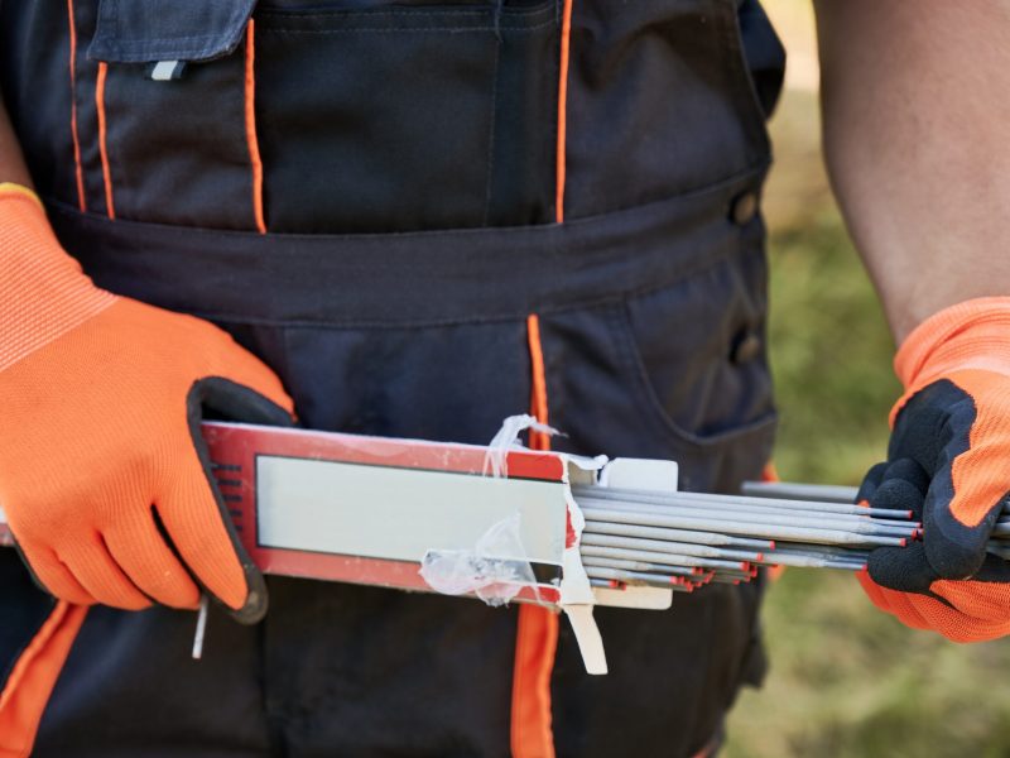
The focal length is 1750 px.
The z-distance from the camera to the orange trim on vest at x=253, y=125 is 743 mm.
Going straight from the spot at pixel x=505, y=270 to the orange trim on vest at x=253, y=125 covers 126 mm.
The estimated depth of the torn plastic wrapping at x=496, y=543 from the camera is 723 mm.
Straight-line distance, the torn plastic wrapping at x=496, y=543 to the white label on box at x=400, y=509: 43 mm.
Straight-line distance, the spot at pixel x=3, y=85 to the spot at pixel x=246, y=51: 139 mm.
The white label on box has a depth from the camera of 730 mm.
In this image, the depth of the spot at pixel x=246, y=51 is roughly 732 mm.
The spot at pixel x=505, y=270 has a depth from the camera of 771 mm.
